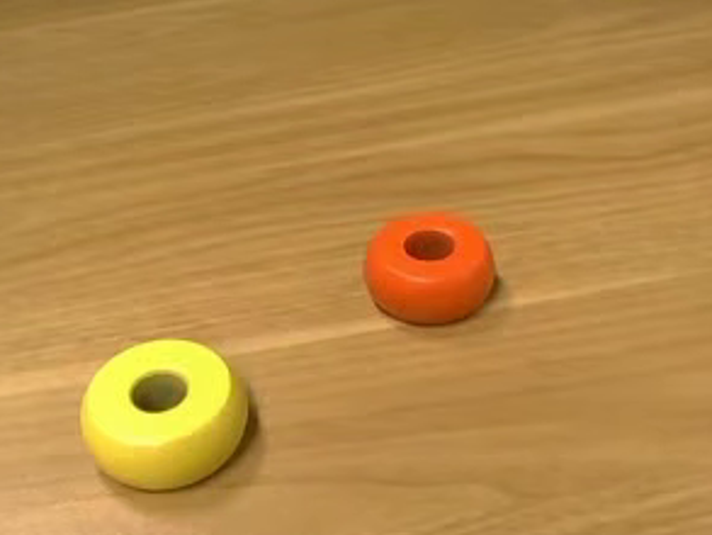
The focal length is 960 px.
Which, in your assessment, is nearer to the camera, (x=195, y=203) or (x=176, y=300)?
(x=176, y=300)

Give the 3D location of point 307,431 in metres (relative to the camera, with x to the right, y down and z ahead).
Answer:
(-0.015, 0.050, 0.284)

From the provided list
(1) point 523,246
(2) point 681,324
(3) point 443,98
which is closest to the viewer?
(2) point 681,324

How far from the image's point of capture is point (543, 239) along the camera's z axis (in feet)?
1.16

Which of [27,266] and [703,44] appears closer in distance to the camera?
[27,266]

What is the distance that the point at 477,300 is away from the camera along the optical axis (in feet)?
1.04

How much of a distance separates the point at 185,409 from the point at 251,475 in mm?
27

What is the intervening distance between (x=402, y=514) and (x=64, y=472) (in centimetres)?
10.0

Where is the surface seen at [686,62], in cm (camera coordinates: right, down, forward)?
(15.2, -9.4, 45.5)

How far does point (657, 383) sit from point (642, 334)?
0.072 feet

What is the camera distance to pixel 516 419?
0.28 meters

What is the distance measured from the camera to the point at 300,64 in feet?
1.54

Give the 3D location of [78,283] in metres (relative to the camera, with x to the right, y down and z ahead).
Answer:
(-0.102, 0.006, 0.344)

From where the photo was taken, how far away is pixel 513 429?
28.2 centimetres

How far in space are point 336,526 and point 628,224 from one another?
0.17 metres

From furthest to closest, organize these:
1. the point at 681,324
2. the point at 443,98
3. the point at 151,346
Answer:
the point at 443,98 > the point at 681,324 > the point at 151,346

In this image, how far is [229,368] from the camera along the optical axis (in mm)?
279

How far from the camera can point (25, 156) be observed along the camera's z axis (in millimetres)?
415

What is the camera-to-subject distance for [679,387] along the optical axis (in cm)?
29.2

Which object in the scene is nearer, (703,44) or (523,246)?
(523,246)

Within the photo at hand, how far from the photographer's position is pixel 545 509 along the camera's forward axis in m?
0.26

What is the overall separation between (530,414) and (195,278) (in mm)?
131

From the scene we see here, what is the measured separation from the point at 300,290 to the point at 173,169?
0.329 ft
